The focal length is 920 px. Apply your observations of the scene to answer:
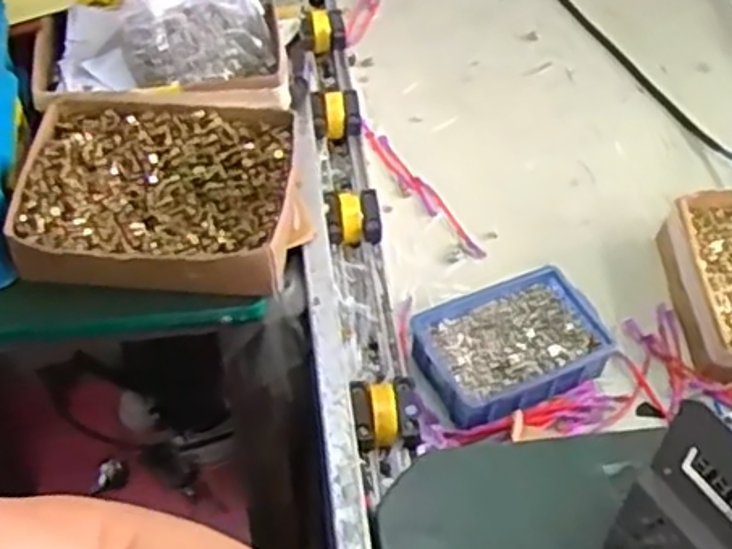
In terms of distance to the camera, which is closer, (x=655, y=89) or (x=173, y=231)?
(x=173, y=231)

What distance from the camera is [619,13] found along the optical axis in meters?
1.152

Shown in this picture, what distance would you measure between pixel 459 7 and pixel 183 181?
536 mm

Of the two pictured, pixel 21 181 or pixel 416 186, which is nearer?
pixel 21 181

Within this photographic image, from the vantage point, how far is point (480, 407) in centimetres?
72.3

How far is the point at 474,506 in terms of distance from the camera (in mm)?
622

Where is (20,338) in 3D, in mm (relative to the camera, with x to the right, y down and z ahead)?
(-270, 50, 715)

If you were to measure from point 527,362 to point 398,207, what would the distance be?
0.762 feet

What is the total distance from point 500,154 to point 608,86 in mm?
183

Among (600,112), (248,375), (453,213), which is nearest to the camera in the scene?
(248,375)

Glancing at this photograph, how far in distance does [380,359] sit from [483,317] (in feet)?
0.323

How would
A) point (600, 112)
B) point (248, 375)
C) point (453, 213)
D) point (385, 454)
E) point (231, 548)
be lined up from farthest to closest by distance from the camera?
point (600, 112)
point (453, 213)
point (248, 375)
point (385, 454)
point (231, 548)

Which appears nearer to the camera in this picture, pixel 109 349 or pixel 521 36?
pixel 109 349

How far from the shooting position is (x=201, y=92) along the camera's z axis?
2.647ft

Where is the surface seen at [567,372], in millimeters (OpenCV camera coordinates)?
(162, 78, 733)

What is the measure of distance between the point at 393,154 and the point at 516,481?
0.436 metres

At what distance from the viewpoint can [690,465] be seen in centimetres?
45.8

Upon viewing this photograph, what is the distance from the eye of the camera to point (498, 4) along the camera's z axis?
1154 mm

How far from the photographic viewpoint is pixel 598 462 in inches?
25.17

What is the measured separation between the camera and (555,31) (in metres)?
1.121

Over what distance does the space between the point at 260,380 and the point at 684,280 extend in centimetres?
38.6

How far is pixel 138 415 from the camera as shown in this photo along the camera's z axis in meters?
0.978

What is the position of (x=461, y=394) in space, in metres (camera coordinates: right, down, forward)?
(0.076, 0.096, 0.727)
